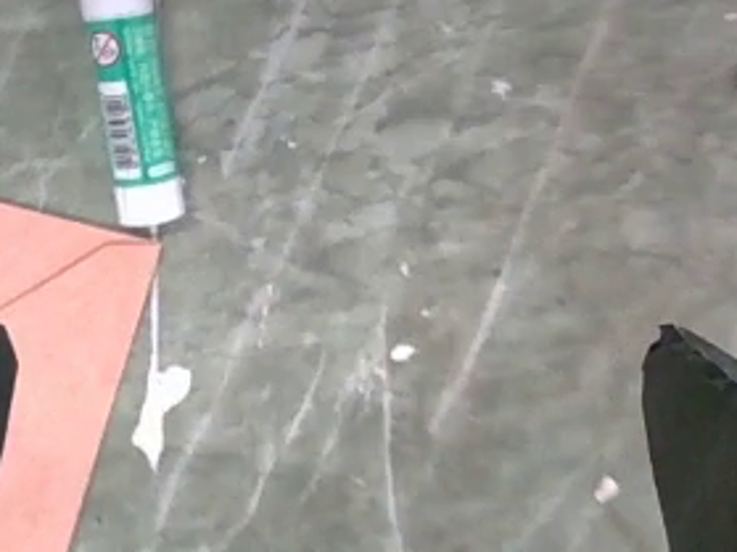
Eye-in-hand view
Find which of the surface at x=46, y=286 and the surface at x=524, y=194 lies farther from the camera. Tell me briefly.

The surface at x=524, y=194, I'd say.

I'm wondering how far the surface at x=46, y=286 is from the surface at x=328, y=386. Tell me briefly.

Roughly 10.0 centimetres in a straight line.

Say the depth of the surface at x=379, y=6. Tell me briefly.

The camera is 35.9 centimetres from the surface at x=379, y=6.

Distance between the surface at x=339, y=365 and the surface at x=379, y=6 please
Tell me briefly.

11.8 centimetres or so.

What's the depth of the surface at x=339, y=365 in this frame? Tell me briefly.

Estimated at 38.3 centimetres.

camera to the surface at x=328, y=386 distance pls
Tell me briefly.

I'd estimate 38.3 centimetres.

